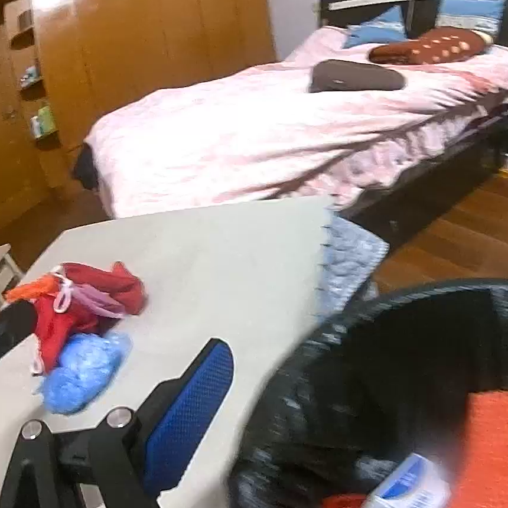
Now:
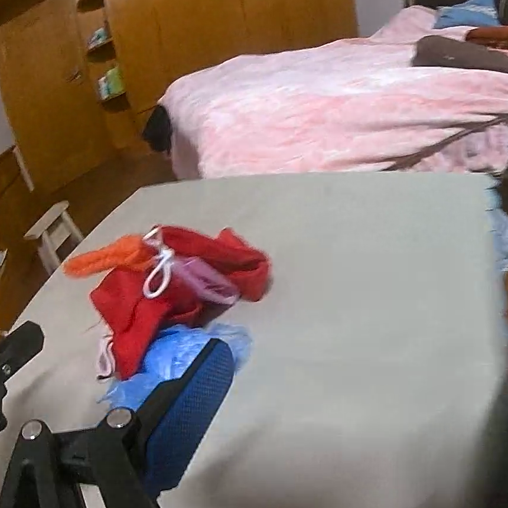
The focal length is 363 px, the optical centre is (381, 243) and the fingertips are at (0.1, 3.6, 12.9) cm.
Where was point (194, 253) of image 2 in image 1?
[86, 281]
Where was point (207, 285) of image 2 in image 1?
[99, 304]
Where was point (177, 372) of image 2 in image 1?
[82, 367]
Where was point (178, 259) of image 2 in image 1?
[76, 286]
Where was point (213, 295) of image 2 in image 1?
[104, 311]
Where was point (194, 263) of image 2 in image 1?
[87, 288]
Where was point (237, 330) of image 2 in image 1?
[123, 336]
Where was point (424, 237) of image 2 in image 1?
[260, 256]
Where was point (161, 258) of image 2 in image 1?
[64, 286]
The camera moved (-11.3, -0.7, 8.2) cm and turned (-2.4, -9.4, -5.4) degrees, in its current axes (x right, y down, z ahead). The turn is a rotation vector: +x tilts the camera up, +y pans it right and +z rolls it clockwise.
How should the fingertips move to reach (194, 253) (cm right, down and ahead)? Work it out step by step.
Match in image 1: (86, 281)
Lens distortion: too large to triangulate
Estimated depth ~ 23.5 cm
Right of the camera ~ -13.4 cm
Down from the camera ~ 0.7 cm
From the fingertips = (right, down, depth) - fingertips = (-13.4, 0.7, 23.5) - (0.1, 3.6, 12.9) = (-13.5, -2.9, 10.6) cm
Would closing now pinch that exact spot? no
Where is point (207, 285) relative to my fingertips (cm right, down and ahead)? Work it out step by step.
Match in image 1: (99, 304)
Lens distortion: too large to triangulate
Estimated depth ~ 25.1 cm
Right of the camera ~ -13.2 cm
Down from the camera ~ 3.2 cm
From the fingertips = (right, down, depth) - fingertips = (-13.2, 3.2, 25.1) - (0.1, 3.6, 12.9) = (-13.3, -0.4, 12.2) cm
Would closing now pinch that exact spot? no
